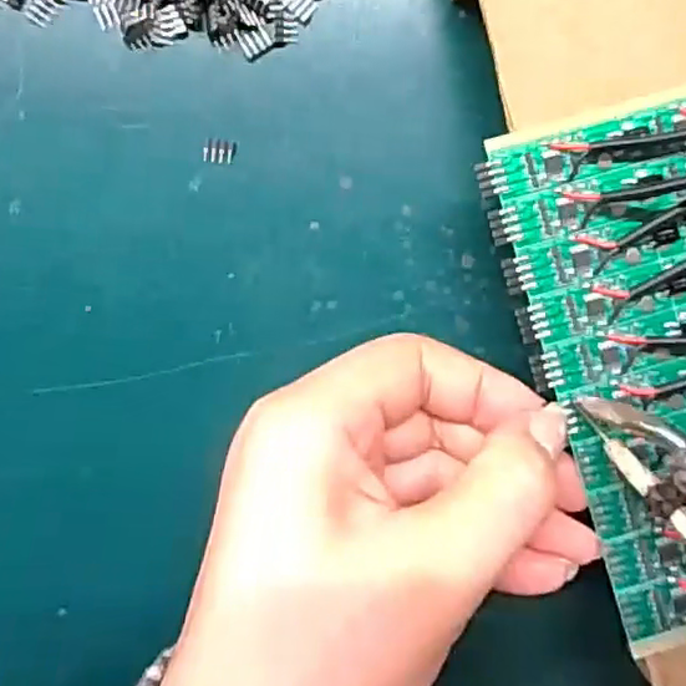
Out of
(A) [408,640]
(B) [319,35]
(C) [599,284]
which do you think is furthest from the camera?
(B) [319,35]

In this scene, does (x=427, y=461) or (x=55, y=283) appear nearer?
(x=427, y=461)

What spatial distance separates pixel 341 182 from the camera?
0.230m

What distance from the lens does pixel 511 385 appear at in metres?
0.205

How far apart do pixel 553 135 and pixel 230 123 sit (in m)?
0.100

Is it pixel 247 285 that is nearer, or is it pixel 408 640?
pixel 408 640

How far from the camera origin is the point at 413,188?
0.761ft

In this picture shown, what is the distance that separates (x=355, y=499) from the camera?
181 mm

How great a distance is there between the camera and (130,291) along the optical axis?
0.235m

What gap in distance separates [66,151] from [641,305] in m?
0.178

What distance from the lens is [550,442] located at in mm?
194

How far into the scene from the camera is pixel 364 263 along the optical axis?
0.769ft

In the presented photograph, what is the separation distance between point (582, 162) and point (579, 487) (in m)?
0.087

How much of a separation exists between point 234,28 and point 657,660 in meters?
0.216

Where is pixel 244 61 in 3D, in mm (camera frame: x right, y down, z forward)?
(-31, -89, 225)

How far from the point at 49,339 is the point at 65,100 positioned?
0.245 feet

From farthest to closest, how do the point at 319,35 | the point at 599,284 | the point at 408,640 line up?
the point at 319,35 → the point at 599,284 → the point at 408,640

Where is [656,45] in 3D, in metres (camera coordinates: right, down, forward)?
(0.087, -0.082, 0.191)

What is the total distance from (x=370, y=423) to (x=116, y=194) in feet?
0.365

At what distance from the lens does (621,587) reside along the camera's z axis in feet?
0.687

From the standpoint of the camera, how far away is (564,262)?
19.8 cm

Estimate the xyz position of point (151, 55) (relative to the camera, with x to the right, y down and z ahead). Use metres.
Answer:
(-0.061, -0.091, 0.225)
